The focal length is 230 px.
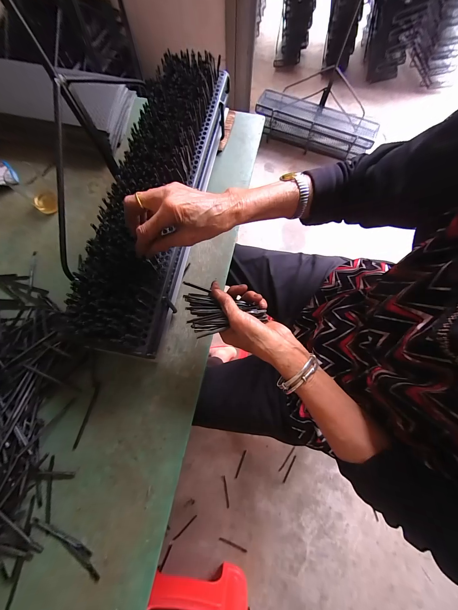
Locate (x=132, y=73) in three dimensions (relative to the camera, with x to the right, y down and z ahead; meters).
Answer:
(-0.443, -1.065, 1.061)

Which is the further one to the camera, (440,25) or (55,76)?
(440,25)

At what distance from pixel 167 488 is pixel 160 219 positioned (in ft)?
1.332

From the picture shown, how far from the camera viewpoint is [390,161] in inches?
11.15

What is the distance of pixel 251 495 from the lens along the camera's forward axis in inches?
33.76

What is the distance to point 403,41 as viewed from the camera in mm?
1361

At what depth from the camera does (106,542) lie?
13.66 inches

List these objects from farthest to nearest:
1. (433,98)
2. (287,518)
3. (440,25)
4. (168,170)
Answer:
(433,98), (440,25), (287,518), (168,170)

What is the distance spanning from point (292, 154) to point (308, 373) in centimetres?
147.7

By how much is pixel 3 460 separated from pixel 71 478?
10.7cm

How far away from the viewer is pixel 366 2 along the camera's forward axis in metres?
1.369

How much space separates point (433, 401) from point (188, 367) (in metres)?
0.332

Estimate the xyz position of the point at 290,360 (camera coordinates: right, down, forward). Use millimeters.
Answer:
(75, 68, 283)

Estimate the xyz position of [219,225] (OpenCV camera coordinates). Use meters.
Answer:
(-0.012, -0.101, 0.293)

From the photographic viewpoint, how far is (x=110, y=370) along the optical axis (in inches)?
16.20

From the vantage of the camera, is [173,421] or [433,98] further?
[433,98]

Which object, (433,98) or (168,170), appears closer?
(168,170)

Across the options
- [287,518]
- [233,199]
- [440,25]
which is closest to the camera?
[233,199]

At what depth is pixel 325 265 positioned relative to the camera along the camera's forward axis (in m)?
0.510

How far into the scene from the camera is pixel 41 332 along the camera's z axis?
434 millimetres

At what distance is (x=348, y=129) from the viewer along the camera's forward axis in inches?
46.09

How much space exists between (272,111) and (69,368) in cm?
147.6

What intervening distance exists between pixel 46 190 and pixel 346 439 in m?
0.706
